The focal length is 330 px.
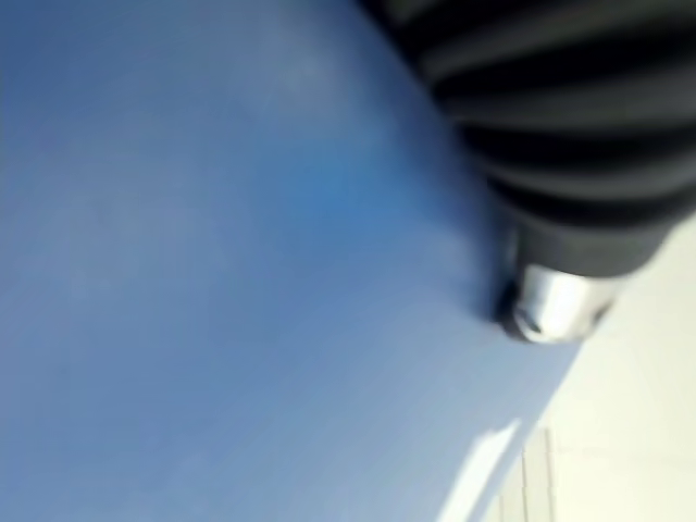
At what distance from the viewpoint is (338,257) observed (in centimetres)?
7.2

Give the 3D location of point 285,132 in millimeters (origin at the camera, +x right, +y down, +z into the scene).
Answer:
(-11, -21, 51)

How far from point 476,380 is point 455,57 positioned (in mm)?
98

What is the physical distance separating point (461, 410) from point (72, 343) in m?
0.11

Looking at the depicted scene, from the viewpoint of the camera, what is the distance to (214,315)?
6.1 centimetres

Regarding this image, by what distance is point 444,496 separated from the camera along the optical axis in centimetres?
12.6

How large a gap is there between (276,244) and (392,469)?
8.4 cm

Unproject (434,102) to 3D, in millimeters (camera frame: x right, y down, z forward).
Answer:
(14, -29, 59)

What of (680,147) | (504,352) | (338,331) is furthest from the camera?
(504,352)

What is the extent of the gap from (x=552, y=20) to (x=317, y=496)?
0.12 meters

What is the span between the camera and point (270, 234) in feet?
0.20

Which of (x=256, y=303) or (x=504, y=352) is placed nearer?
(x=256, y=303)

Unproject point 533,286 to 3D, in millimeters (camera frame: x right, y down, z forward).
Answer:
(48, 5, 90)

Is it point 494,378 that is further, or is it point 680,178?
point 494,378

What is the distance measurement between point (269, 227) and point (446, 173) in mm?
46

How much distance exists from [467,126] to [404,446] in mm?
92

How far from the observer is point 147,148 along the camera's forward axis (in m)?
0.05

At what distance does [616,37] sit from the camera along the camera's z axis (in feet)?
0.14

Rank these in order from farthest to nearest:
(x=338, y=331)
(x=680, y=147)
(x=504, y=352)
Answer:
(x=504, y=352)
(x=338, y=331)
(x=680, y=147)

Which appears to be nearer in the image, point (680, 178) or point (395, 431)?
point (680, 178)

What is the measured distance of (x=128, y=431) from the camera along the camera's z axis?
60 mm

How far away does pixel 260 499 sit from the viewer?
0.282ft

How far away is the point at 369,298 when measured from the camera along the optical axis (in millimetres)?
82
